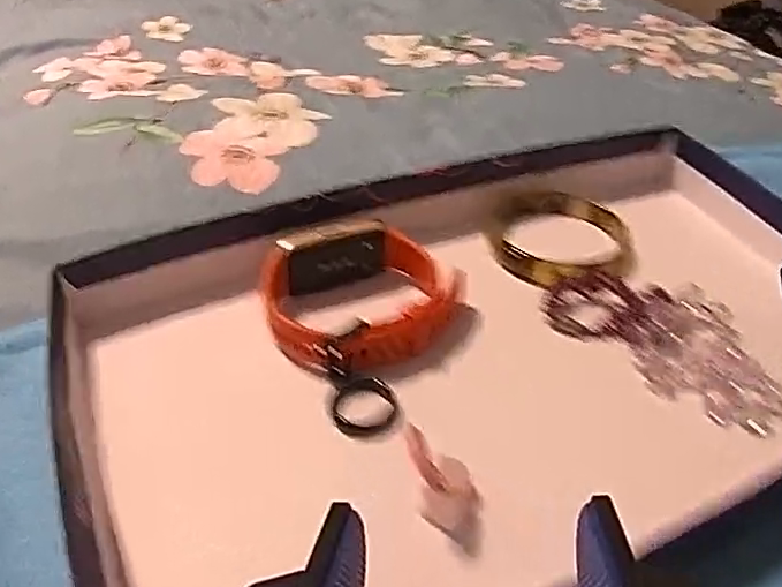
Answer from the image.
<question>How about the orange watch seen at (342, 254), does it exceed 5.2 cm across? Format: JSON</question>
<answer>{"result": true}</answer>
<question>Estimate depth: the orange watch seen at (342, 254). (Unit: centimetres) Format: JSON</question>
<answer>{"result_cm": 26.8}</answer>
